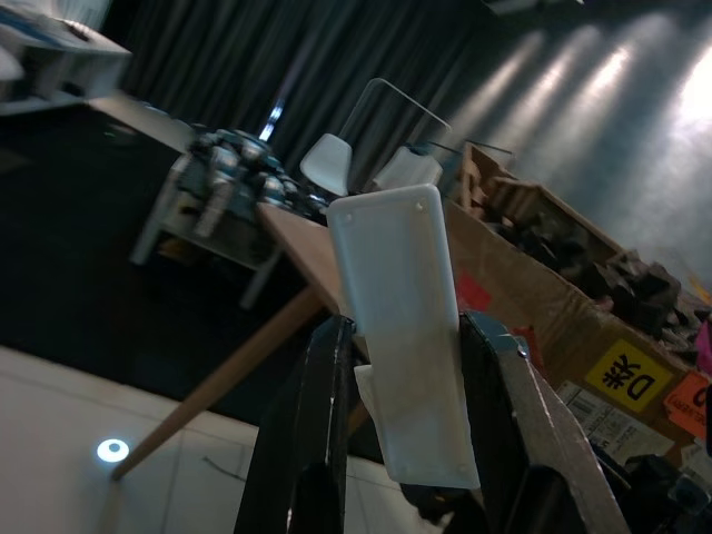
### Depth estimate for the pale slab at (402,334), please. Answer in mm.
Its depth is about 108 millimeters.

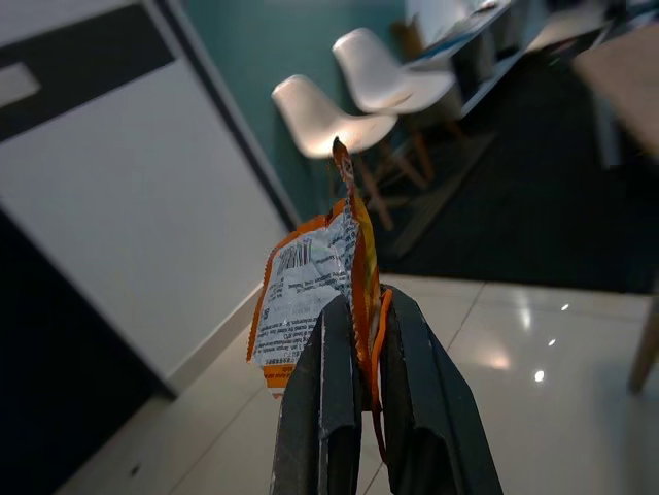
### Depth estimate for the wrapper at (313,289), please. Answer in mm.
Its depth is about 134 millimeters.

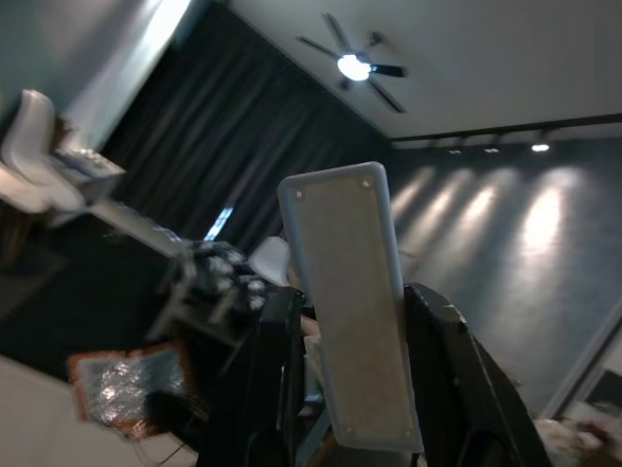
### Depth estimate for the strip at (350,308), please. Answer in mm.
Its depth is about 112 millimeters.

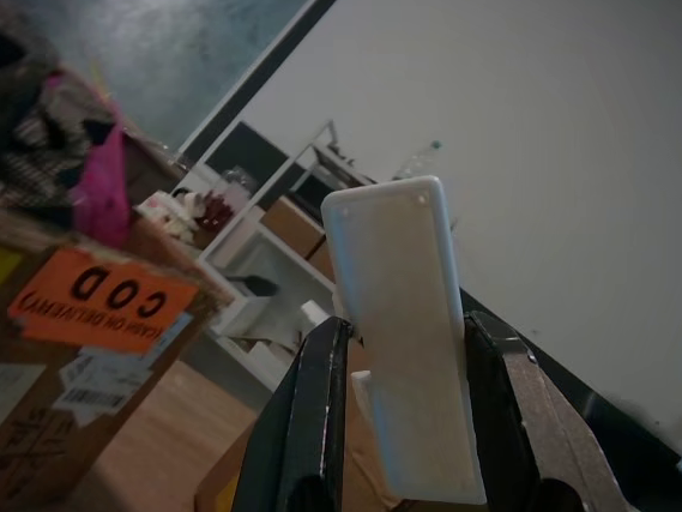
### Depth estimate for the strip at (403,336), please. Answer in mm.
Its depth is about 110 millimeters.

